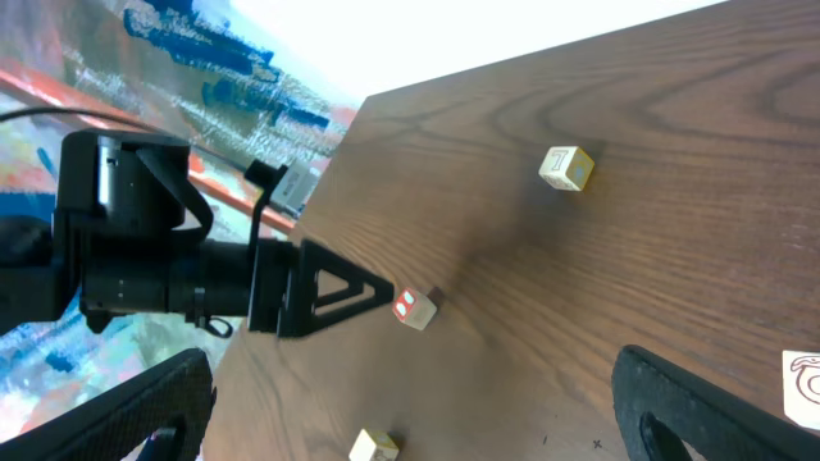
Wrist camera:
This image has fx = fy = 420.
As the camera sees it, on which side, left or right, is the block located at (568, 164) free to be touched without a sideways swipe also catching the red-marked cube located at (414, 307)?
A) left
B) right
B) right
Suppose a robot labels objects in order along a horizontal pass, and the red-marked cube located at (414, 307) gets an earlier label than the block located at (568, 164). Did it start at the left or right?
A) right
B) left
B) left
